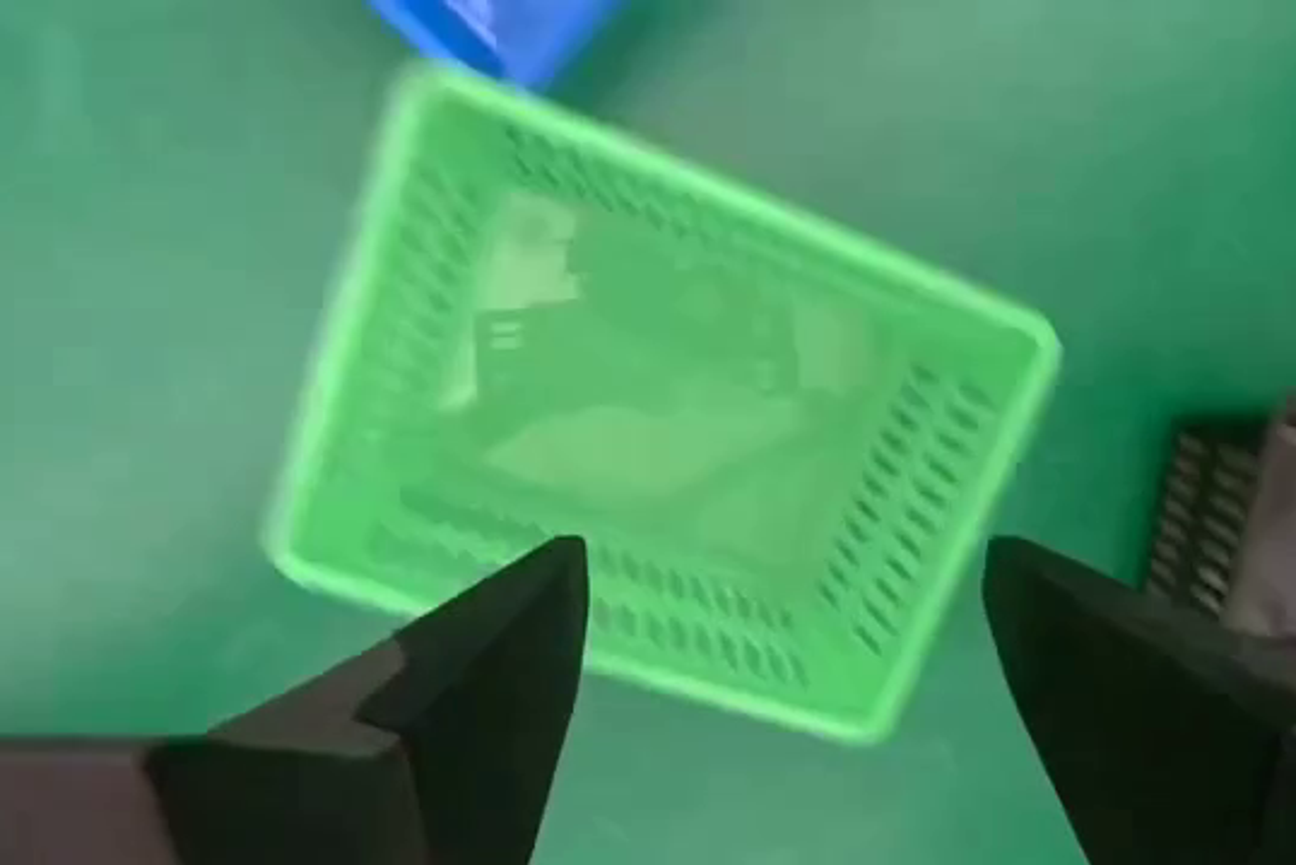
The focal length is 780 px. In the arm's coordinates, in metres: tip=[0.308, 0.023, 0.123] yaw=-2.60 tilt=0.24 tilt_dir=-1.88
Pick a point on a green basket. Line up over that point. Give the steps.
Green basket: pixel (646, 369)
Where the gripper would land: (675, 425)
Error right in the picture ≈ -0.008 m
Error up in the picture ≈ 0.016 m
Picture right, in the arm's axes = (cos(yaw), sin(yaw)) = (cos(-2.60), sin(-2.60)) = (-0.857, -0.516)
Picture up, in the arm's axes = (-sin(yaw), cos(yaw)) = (0.516, -0.857)
Move = error right × picture right + error up × picture up = -0.008 × (-0.857, -0.516) + 0.016 × (0.516, -0.857) = (0.015, -0.010) m
Target = tip + move = (0.308, 0.023) + (0.015, -0.010) = (0.323, 0.013) m
Length of the move = √(0.015² + (-0.010)²) = 0.018 m
Lined up before the move (within 0.02 m)? 0.018 < 0.02, so yes
